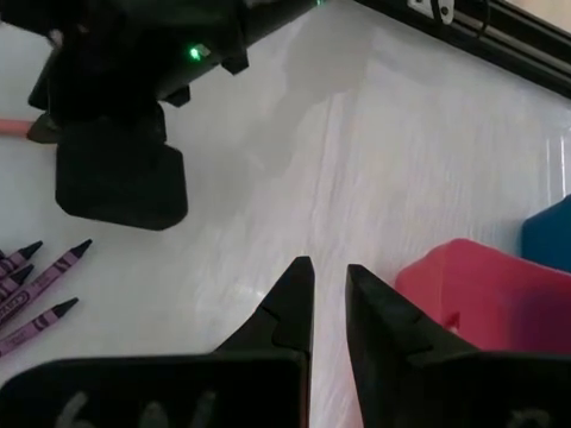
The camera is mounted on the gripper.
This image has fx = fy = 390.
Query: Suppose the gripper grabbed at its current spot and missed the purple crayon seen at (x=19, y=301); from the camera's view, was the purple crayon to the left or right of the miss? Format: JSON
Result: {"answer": "left"}
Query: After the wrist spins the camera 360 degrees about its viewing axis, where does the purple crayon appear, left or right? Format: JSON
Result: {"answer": "left"}
